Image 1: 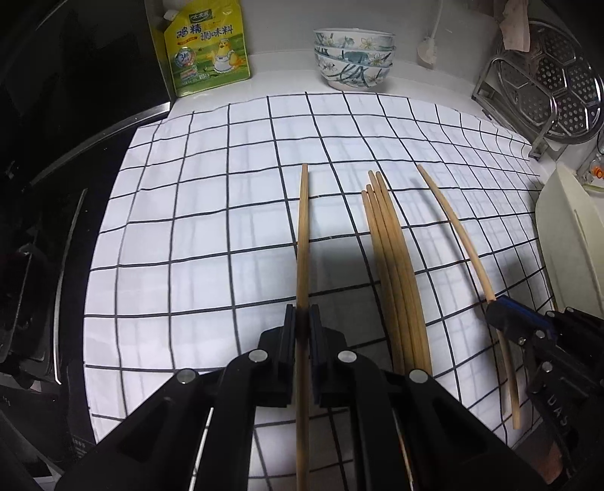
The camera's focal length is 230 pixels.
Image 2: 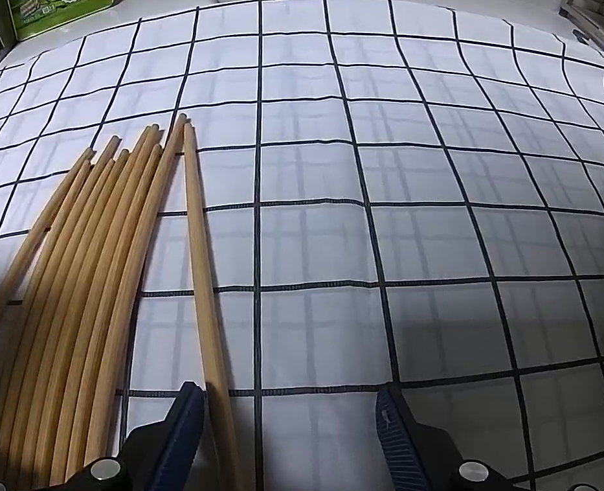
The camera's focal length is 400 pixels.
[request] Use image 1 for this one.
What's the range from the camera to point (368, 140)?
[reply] About 21.8 centimetres
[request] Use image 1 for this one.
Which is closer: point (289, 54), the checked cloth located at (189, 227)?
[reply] The checked cloth located at (189, 227)
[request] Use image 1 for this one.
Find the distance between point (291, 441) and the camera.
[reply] About 10.4 centimetres
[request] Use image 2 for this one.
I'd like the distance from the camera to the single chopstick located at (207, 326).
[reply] About 13.4 centimetres
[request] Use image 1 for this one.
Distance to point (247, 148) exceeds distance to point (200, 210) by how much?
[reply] About 3.2 centimetres
